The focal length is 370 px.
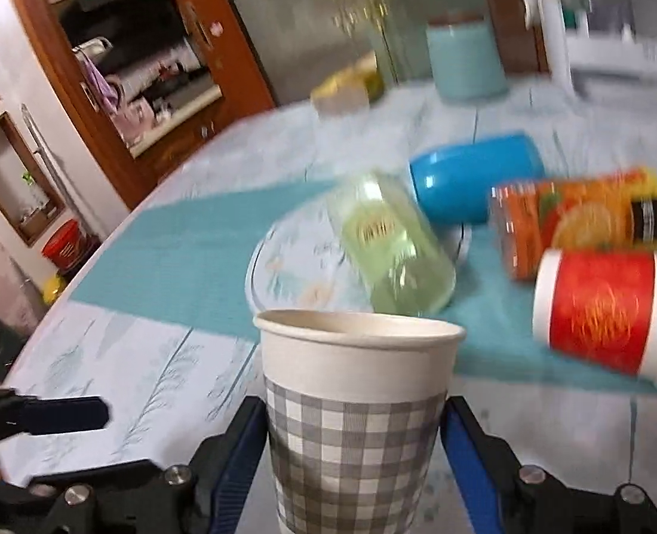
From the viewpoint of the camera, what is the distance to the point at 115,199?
4.560 feet

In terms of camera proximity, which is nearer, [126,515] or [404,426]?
[126,515]

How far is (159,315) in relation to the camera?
13.65 inches

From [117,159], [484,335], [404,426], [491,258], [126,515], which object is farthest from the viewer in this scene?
[117,159]

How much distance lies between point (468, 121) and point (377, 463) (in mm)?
460

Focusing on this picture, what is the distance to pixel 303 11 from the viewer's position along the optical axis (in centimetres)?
64.9

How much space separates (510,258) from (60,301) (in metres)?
0.667

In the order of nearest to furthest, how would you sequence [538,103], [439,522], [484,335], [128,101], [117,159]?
1. [439,522]
2. [484,335]
3. [538,103]
4. [117,159]
5. [128,101]

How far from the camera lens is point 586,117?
1.196 feet

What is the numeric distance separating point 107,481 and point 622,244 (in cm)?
28.3

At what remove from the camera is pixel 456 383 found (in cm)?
18.9

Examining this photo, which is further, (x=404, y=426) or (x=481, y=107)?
(x=481, y=107)

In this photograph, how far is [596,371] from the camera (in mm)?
157

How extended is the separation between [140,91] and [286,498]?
1.980 metres

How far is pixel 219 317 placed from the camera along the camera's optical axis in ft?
1.009

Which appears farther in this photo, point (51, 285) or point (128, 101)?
point (128, 101)

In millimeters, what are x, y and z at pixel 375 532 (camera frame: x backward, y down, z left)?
(-96, 86, -14)

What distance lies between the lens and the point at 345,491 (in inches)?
3.68

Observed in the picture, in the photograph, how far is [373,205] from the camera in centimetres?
23.5

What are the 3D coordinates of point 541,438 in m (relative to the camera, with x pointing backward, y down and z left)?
(-0.146, 0.084, -0.107)

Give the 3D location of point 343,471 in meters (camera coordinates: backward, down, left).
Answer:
(-0.093, 0.058, -0.004)

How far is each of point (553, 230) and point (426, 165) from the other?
0.119 metres

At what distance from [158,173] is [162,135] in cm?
17.7
